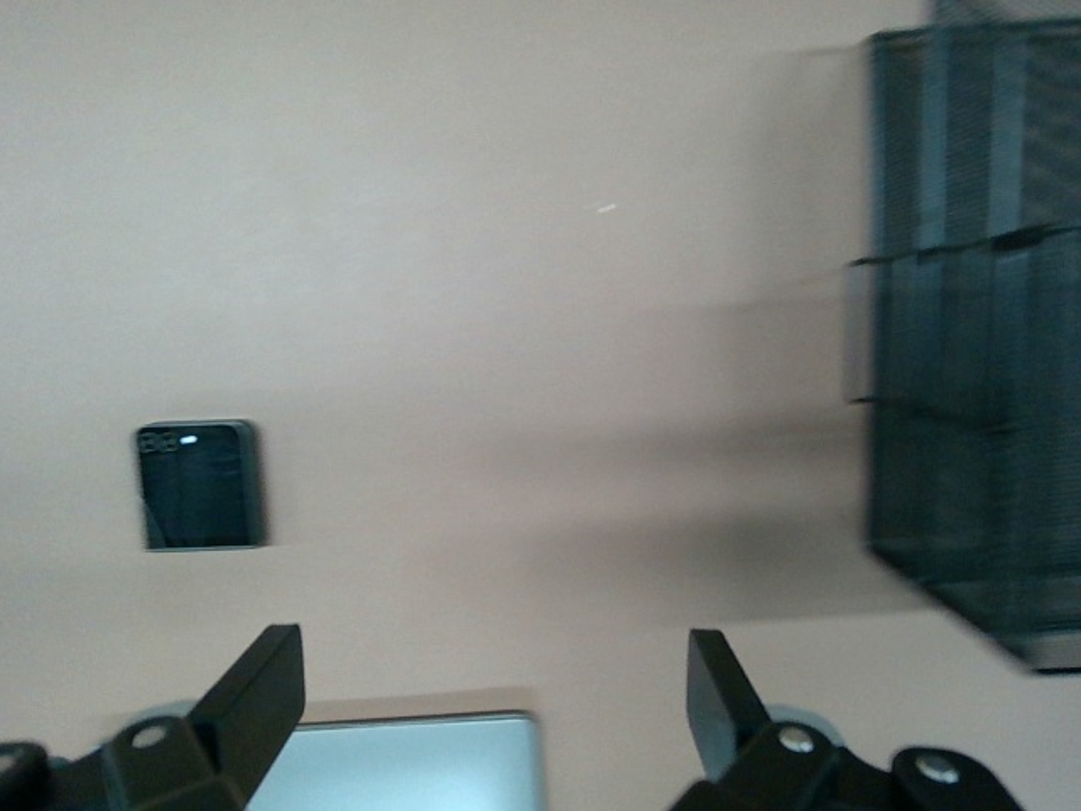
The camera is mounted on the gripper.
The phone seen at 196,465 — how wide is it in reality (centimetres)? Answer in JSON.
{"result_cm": 7.6}
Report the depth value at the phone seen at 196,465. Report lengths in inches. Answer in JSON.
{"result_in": 16.5}
